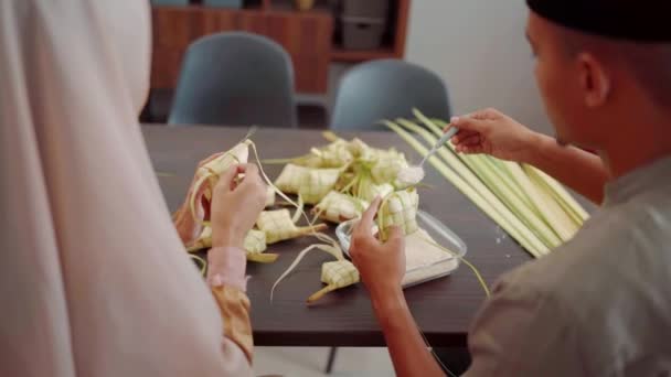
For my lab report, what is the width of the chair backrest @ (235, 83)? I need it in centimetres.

about 43 cm

